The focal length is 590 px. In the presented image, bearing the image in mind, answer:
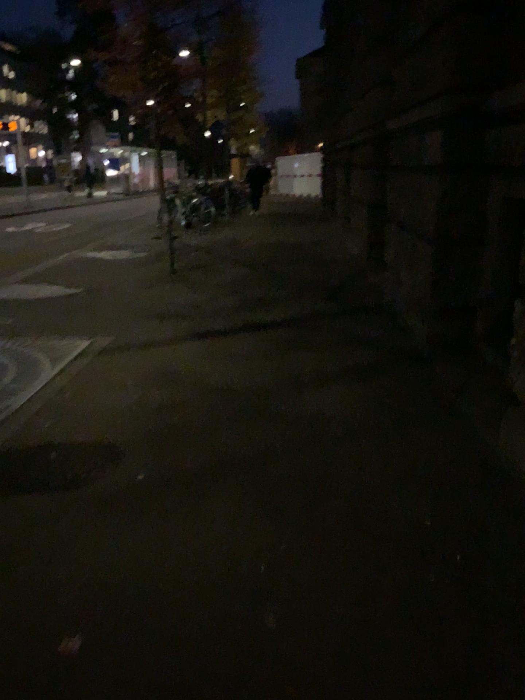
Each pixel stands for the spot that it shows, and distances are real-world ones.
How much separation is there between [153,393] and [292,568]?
74.1 inches

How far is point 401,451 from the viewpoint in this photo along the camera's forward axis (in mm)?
2879

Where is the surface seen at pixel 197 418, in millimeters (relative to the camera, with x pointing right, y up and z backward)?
(-362, -427, -3287)

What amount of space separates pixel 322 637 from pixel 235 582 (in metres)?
0.36

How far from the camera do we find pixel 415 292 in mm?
4508

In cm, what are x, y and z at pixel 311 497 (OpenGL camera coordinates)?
(21, -66, -248)

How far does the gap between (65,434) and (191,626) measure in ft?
5.36

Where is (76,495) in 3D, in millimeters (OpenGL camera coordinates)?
(-791, -653, -2508)

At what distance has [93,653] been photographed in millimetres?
1666

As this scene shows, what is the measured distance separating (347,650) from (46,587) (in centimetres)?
99

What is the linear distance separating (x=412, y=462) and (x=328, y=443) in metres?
0.44

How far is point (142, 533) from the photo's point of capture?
2.23 metres

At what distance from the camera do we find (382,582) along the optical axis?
1.96 m

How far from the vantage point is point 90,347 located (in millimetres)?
4746

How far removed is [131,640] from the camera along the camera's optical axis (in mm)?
1713

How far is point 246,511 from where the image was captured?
238 centimetres

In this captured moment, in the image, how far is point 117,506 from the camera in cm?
242
